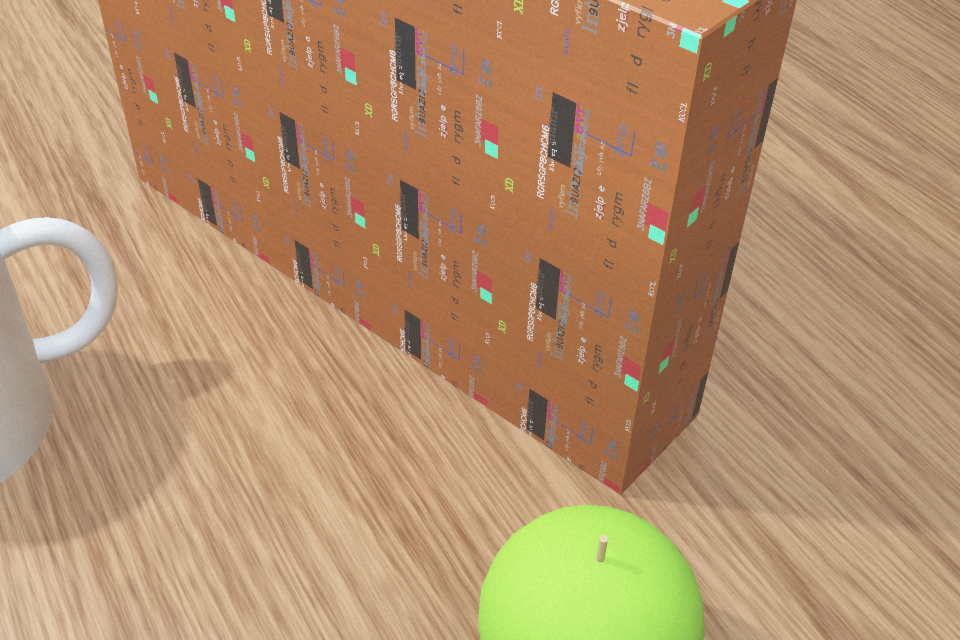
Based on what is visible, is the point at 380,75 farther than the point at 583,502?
No

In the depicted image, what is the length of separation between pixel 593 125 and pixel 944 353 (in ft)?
0.778

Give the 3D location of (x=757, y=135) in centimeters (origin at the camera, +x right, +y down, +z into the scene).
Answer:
(8.8, -5.9, 35.7)

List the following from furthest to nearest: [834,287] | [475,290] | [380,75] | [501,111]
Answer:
[834,287], [475,290], [380,75], [501,111]

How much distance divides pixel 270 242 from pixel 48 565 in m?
0.172

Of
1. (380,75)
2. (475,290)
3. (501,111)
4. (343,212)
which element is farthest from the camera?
(343,212)

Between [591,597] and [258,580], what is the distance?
0.438ft

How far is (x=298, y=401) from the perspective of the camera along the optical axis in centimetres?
45.8

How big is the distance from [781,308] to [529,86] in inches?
8.33

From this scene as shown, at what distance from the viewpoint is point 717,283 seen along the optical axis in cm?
39.6

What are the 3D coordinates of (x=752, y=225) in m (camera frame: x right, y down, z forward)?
(0.133, -0.046, 0.547)

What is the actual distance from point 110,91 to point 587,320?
358 mm

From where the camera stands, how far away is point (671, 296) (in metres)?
0.366

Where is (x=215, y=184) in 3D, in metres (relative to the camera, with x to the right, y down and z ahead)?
(-0.120, -0.062, 0.512)

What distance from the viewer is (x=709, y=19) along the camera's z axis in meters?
0.299

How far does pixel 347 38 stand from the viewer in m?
0.391

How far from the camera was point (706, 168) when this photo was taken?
0.337m

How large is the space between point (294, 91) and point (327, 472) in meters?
0.146

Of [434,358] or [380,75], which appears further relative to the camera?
[434,358]

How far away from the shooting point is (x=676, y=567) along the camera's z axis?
33.7 cm

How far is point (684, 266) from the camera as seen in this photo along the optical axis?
1.190ft

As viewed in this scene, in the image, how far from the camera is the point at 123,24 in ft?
1.610

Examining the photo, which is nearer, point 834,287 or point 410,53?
point 410,53
